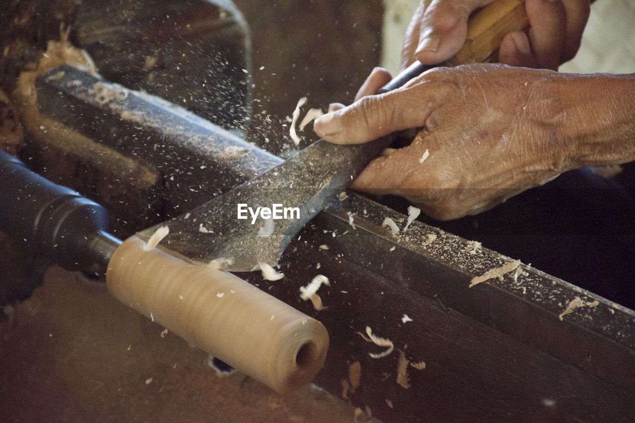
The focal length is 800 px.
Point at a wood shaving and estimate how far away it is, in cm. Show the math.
Pixel: (495, 272)
Opposite edges: (470, 284), (519, 262)
Span in the image = √((519 − 470)² + (284 − 262)²) = 54 px
Physical span ≈ 3.6 cm
Depth = focal length × physical span / span in the image = 800 × 3.6 / 54 = 53.3 cm
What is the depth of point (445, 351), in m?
0.566
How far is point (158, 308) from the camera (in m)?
0.535
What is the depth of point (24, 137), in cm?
75.1
